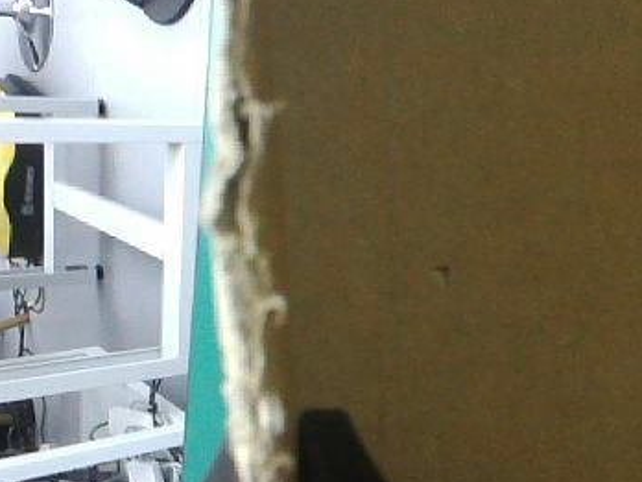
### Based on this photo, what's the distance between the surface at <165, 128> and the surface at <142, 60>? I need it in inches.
approx 30.3in

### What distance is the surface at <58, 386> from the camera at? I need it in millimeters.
Looks like 2059mm.

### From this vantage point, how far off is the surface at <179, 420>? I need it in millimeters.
Close to 2409mm.

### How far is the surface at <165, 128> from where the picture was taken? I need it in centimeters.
That's 219.3cm.

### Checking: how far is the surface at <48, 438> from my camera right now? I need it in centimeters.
I'd estimate 340.7cm.

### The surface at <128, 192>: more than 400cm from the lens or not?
No.

